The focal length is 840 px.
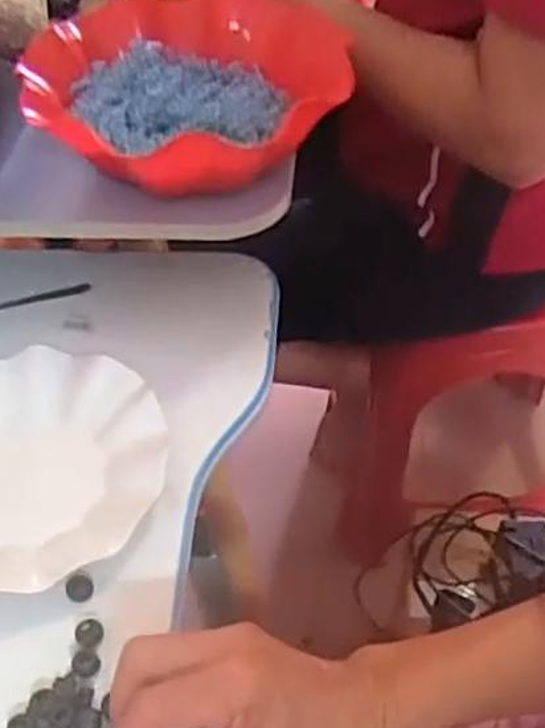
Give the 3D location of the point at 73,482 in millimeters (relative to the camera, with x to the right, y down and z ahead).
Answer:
(-126, 76, 524)

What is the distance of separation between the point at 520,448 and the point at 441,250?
696 mm

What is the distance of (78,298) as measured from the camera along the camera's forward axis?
2.100 ft

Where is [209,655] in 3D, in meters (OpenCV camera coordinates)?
(-0.028, 0.132, 0.361)

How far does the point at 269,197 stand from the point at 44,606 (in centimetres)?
31.0

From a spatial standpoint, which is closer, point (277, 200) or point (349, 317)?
point (277, 200)

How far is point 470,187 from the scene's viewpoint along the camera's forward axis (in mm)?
779

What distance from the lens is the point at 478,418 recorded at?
136.2 cm

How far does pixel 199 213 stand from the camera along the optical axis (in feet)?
1.94

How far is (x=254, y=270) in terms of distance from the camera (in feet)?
2.14

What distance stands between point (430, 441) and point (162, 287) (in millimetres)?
791

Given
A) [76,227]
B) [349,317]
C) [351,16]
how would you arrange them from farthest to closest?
[349,317] → [351,16] → [76,227]

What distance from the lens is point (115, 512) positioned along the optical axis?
0.50 metres

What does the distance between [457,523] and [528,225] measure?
0.993 ft

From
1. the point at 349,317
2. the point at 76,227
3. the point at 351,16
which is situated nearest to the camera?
the point at 76,227

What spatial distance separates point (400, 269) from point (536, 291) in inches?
6.58

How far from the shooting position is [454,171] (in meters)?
0.78

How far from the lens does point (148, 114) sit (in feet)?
2.00

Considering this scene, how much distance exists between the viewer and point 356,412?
1.04m

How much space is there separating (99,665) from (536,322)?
653 mm

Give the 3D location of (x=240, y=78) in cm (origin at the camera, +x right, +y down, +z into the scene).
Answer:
(-2.4, -20.6, 66.2)

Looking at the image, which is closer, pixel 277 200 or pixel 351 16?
pixel 277 200
